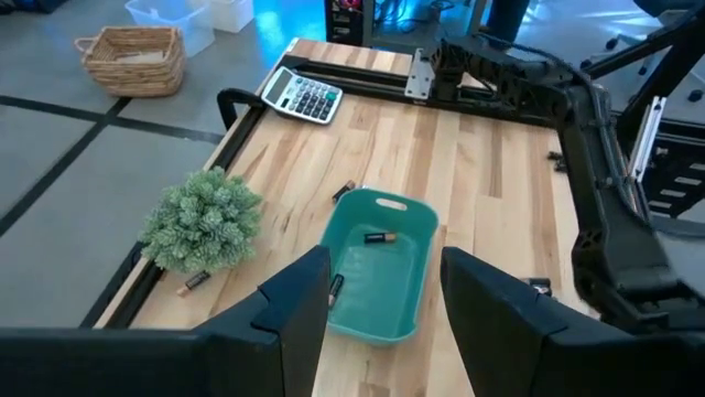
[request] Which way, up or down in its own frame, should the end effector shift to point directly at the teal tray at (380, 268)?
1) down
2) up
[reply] 1
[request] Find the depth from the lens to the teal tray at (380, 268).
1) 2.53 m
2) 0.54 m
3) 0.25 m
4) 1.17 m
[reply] 2
